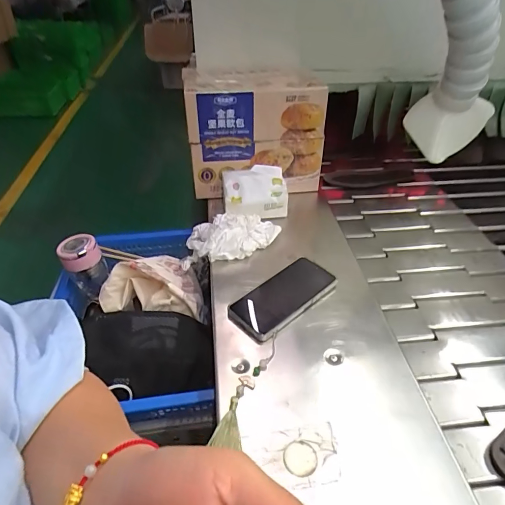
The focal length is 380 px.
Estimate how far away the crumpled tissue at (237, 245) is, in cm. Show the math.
Edges: (186, 245), (280, 227)
Physical size parallel to the image plane ≈ 16.5 cm
Size in pixels = sqrt((280 - 186)^2 + (245 - 227)^2) = 96 px
Depth = focal length * physical size / size in pixels = 380 * 16.5 / 96 = 65.3 cm
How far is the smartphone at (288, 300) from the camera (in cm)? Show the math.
Edges: (239, 328), (326, 270)
Physical size parallel to the image plane ≈ 15.6 cm
Size in pixels = sqrt((326 - 239)^2 + (328 - 270)^2) = 105 px
Depth = focal length * physical size / size in pixels = 380 * 15.6 / 105 = 56.5 cm
